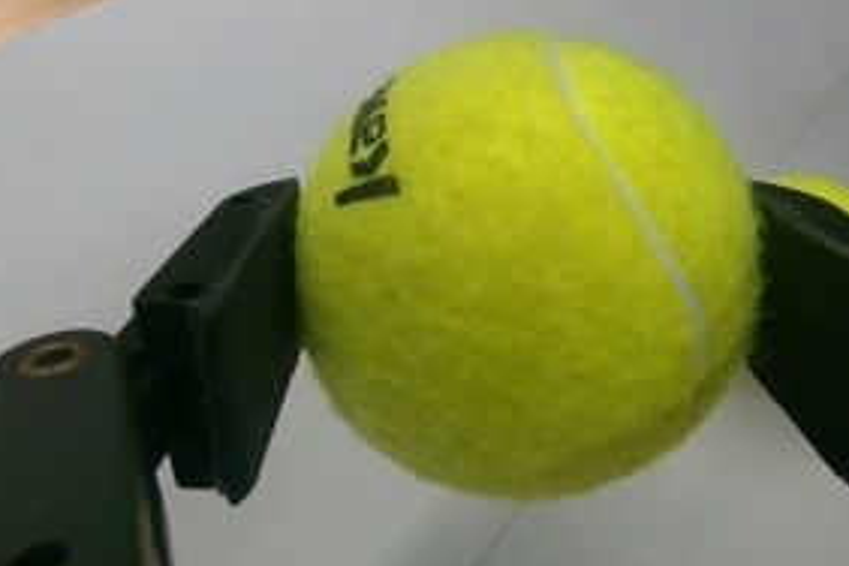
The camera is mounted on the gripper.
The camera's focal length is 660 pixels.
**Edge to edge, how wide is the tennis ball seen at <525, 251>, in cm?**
6.4cm

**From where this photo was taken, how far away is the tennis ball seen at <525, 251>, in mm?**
78mm

